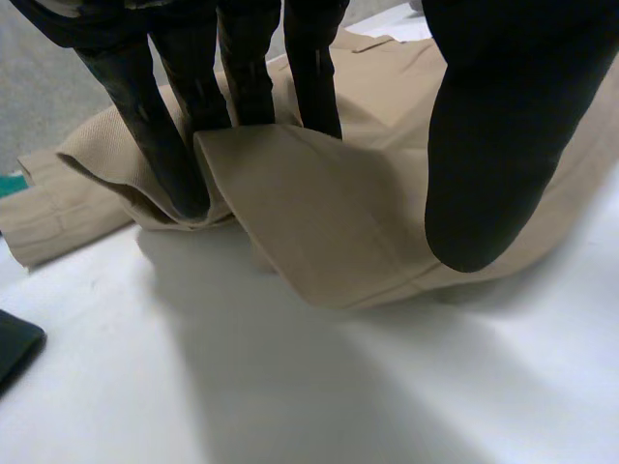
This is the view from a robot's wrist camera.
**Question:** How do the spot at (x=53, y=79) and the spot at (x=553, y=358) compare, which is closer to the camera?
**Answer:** the spot at (x=553, y=358)

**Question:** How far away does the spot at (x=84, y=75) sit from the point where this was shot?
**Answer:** 0.61m

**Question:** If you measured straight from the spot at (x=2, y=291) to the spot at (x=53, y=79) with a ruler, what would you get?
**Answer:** 0.40m

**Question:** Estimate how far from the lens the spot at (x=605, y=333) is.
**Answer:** 0.20m

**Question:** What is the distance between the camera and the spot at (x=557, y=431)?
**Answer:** 0.17m

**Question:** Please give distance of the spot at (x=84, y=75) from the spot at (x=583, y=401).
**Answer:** 0.74m

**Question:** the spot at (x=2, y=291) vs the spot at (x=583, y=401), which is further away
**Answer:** the spot at (x=2, y=291)

